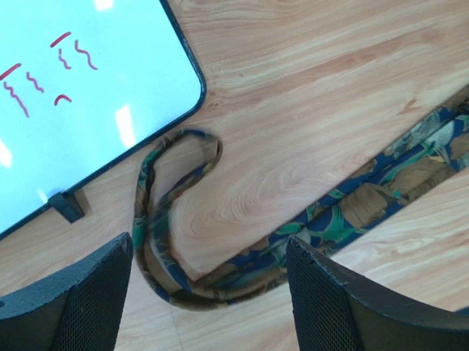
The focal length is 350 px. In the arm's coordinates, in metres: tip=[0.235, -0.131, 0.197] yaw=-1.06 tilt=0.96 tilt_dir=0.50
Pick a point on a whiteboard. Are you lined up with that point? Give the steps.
Whiteboard: pixel (22, 89)
Where the gripper would land if lowered straight down: (207, 230)
Offset right in the picture ~ -0.142 m
Offset up in the picture ~ 0.107 m
Picture right, in the arm's axes = (cos(yaw), sin(yaw)) = (cos(-1.06), sin(-1.06)) = (0.489, -0.872)
Picture up, in the arm's axes = (-sin(yaw), cos(yaw)) = (0.872, 0.489)
Move = offset right * picture right + offset up * picture up = -0.142 * (0.489, -0.872) + 0.107 * (0.872, 0.489) = (0.024, 0.176) m
Target = tip + move = (0.235, -0.131) + (0.024, 0.176) = (0.259, 0.045) m
Distance to move = sqrt(0.024**2 + 0.176**2) = 0.178 m
Lined up (within 0.02 m)? 0.178 >= 0.02, so no
